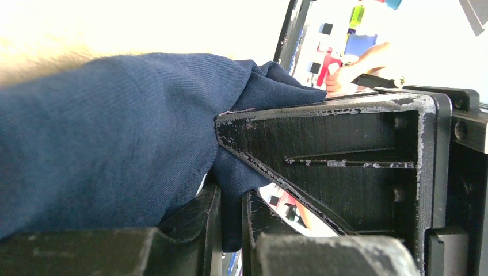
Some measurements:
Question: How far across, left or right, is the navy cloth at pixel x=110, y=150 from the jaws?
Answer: left by 2.6 centimeters

